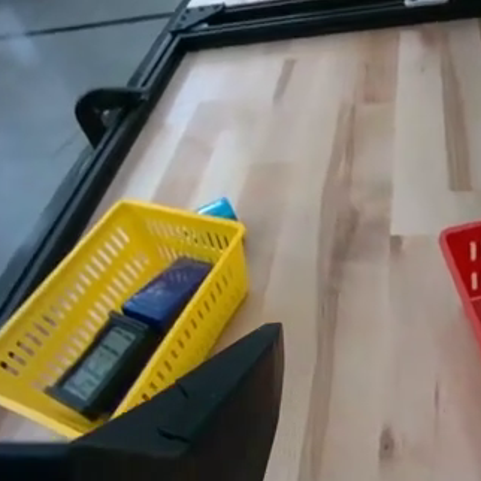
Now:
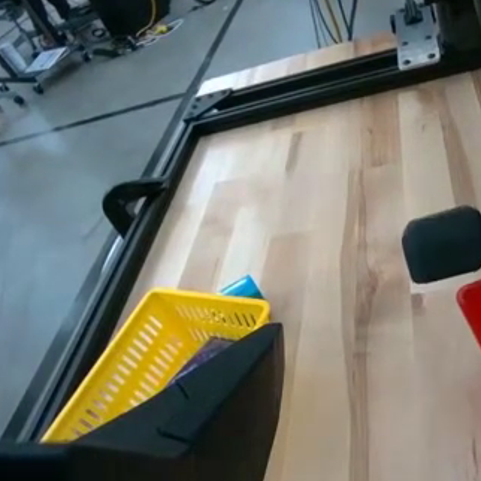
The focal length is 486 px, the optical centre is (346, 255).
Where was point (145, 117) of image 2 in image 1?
[128, 33]
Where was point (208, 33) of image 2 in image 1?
out of view
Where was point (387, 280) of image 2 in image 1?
[368, 218]
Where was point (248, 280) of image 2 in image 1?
[224, 202]
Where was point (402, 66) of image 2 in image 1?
[408, 2]
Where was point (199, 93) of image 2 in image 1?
[189, 4]
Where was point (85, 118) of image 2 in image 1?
[63, 26]
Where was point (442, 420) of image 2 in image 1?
[409, 361]
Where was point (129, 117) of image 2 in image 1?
[111, 30]
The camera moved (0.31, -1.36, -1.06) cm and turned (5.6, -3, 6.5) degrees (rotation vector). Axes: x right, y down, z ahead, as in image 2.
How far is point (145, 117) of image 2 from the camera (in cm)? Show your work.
Match in image 1: (128, 33)
Lens distortion: small
Without the rotation = (128, 33) rotated by (-5.6, 3, -6.5) degrees = (145, 115)
Parallax in y = 115 - 117 = -2 px, too small to triangulate
Depth ≈ 290.1 cm
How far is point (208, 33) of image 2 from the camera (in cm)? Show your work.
Match in image 1: out of view, so can't triangulate
Depth ≈ 359.3 cm
